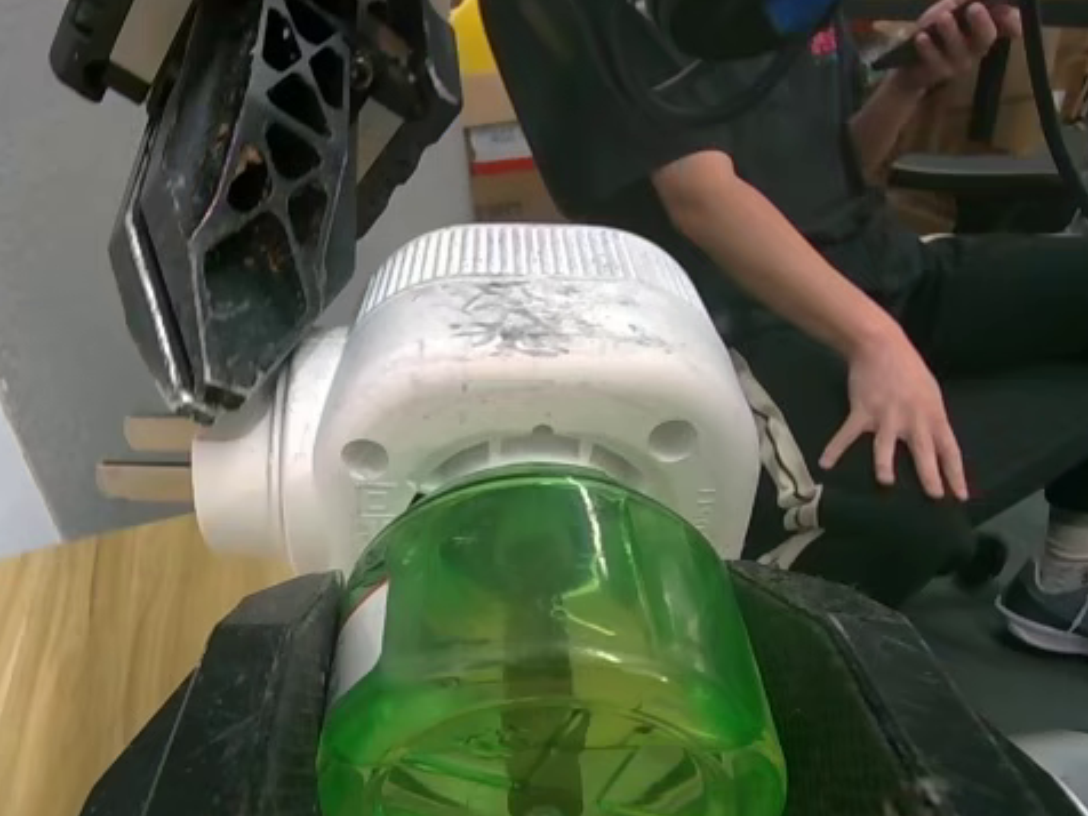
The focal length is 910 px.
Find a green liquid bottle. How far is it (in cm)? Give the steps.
Pixel: (554, 755)
Edges: (332, 699), (764, 699)
Span in the image = 764 - 332 = 432 px
Real span ≈ 3.6 cm
Distance = focal length × real span / span in the image = 910 × 3.6 / 432 = 7.6 cm
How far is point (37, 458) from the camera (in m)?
0.711
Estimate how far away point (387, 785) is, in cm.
7.6
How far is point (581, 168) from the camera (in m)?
0.809
